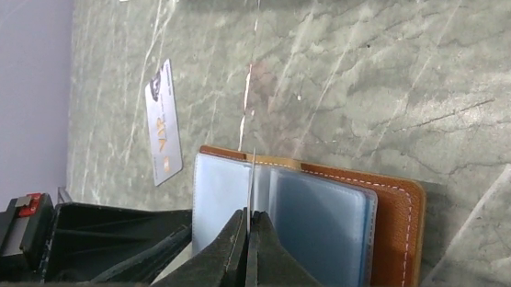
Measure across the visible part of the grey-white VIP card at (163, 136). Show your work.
Real size ≈ 8.5 cm
Edges: (157, 73), (168, 178)
Size in pixels = √((168 − 157)² + (178 − 73)²) = 106 px
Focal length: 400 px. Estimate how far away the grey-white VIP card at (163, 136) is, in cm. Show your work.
Distance from the camera = focal length × real size ÷ size in pixels = 400 × 8.5 ÷ 106 = 32.1 cm
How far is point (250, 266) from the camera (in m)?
0.091
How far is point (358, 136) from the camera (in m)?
0.151
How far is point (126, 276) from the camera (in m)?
0.203
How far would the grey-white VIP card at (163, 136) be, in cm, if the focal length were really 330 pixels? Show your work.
Distance from the camera = focal length × real size ÷ size in pixels = 330 × 8.5 ÷ 106 = 26.5 cm
